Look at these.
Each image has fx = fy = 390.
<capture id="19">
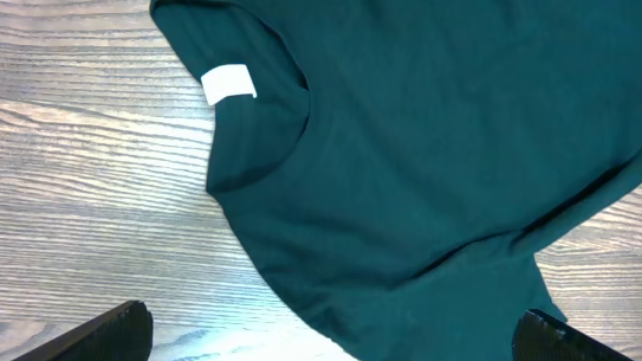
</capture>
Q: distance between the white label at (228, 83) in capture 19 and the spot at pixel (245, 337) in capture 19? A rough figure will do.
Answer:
20 cm
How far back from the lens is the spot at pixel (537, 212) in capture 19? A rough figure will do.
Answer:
34 cm
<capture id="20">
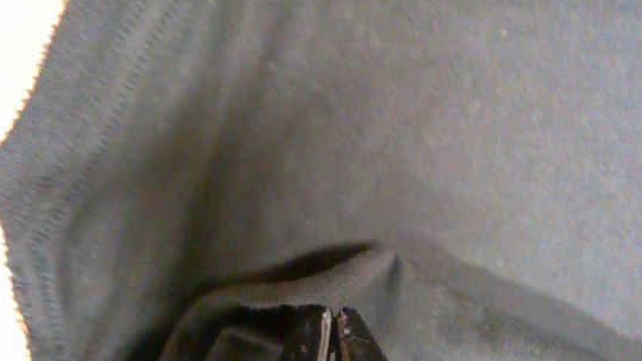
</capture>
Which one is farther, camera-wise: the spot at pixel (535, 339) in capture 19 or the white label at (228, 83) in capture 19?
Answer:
the white label at (228, 83) in capture 19
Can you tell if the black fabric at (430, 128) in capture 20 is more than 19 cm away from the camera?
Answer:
nope
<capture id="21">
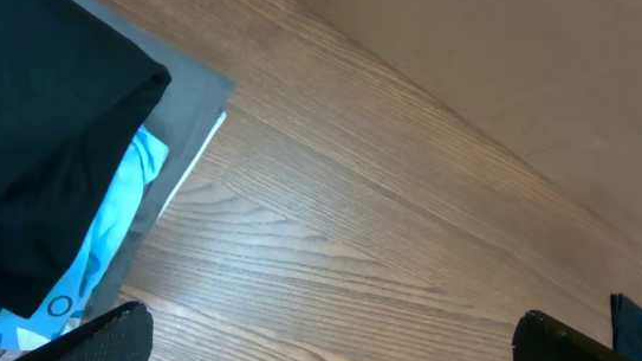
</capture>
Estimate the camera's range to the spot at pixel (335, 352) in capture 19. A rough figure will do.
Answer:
32 cm
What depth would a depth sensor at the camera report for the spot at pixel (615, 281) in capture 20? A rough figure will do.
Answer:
15 cm
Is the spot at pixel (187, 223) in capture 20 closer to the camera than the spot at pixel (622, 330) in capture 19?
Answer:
yep
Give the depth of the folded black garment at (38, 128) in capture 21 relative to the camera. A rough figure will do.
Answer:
25 cm
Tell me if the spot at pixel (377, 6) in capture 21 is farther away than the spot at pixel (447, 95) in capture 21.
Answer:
nope
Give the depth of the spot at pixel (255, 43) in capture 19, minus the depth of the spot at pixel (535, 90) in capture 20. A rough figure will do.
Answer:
16 cm
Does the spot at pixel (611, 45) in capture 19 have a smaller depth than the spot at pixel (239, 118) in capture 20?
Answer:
nope
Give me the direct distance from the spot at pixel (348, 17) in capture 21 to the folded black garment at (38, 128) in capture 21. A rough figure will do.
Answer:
35 cm
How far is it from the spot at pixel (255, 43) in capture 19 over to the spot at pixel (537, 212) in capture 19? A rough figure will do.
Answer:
29 cm
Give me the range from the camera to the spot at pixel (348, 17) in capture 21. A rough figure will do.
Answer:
47 cm
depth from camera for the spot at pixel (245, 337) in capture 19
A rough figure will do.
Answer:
31 cm
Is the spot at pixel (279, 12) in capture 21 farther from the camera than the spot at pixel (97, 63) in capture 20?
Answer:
yep
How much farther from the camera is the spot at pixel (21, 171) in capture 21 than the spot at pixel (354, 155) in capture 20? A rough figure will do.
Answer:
11 cm
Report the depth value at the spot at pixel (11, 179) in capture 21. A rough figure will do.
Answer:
24 cm
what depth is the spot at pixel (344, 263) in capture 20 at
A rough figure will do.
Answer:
14 cm
